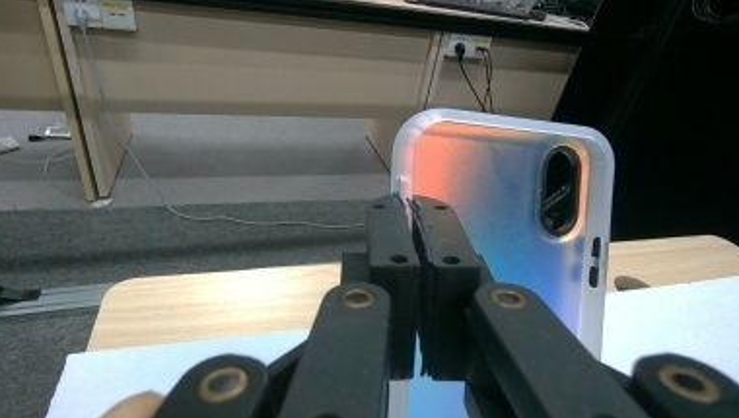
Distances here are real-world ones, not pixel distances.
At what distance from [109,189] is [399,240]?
1.681 meters

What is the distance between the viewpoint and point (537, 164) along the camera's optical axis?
145mm

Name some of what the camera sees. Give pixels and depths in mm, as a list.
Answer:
- case [514,222]: 151 mm

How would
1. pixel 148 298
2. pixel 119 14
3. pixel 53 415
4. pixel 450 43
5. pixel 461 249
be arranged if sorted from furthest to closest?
pixel 450 43 → pixel 119 14 → pixel 148 298 → pixel 53 415 → pixel 461 249

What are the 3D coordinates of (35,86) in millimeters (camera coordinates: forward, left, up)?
(1183, 945, 347)

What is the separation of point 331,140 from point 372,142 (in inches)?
8.04

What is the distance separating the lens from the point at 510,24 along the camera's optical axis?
1401 mm

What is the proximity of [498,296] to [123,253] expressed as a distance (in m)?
1.411

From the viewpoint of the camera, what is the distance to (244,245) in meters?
1.371

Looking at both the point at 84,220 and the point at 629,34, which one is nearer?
the point at 629,34

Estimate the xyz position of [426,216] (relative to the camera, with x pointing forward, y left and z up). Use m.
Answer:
(0.101, -0.014, -0.002)

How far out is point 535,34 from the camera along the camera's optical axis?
1.426 metres

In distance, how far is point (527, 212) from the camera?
0.150m

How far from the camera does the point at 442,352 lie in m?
0.080

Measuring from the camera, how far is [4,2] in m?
1.052

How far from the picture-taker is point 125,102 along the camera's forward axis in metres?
1.312

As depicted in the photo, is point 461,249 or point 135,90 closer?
point 461,249

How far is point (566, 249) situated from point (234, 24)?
1347 millimetres
